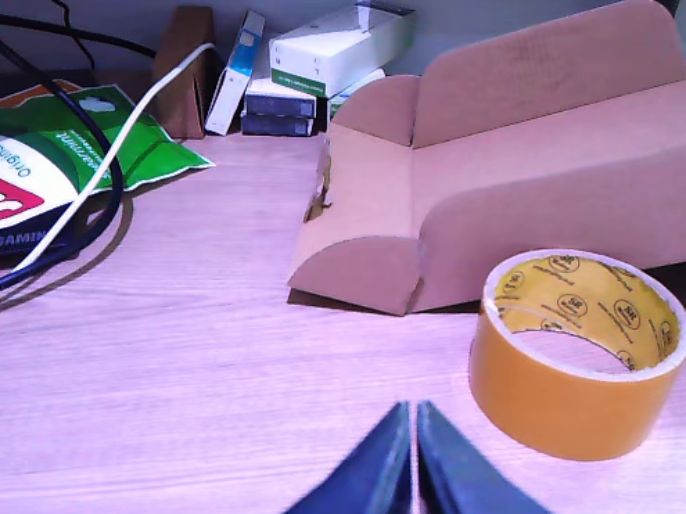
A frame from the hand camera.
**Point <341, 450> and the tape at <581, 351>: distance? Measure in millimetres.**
126 mm.

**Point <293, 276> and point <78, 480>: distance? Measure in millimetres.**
130 mm.

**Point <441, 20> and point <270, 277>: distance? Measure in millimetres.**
360 mm.

